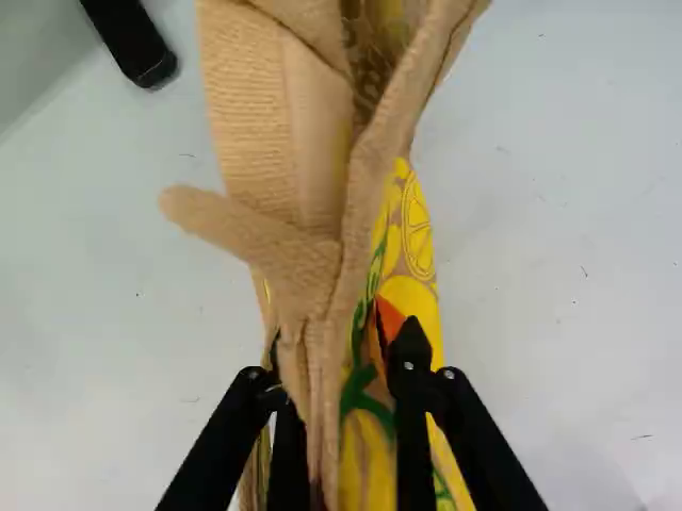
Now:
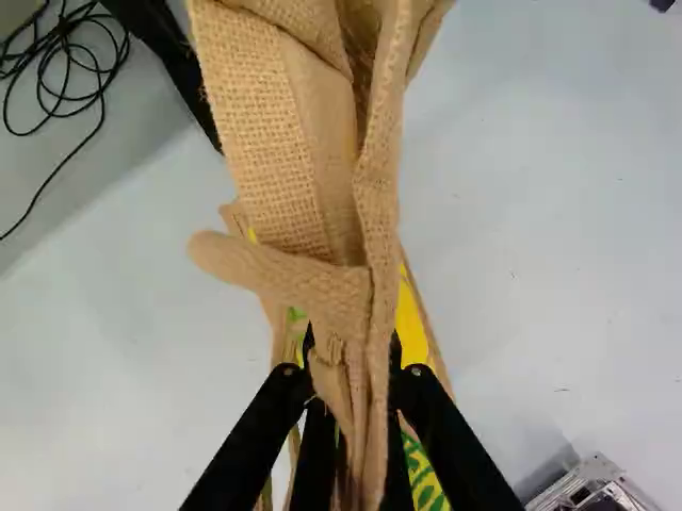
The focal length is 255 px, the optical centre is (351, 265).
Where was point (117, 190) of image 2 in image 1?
[2, 149]
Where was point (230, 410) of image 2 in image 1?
[163, 471]
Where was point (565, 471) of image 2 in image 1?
out of view
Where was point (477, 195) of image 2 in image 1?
[534, 151]
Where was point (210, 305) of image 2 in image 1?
[127, 317]
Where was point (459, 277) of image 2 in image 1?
[505, 276]
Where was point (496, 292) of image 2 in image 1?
[558, 299]
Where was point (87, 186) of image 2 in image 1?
out of view
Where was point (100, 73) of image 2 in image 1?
out of view
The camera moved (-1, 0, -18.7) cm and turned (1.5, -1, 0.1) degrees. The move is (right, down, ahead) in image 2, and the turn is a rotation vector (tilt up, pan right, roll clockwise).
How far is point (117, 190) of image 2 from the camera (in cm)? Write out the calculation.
Same point in image 1: (2, 149)
Lens distortion: too large to triangulate
Estimated depth ≈ 56.6 cm
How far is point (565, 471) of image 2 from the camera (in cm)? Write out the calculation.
Same point in image 1: out of view, so can't triangulate
Estimated depth ≈ 51.9 cm
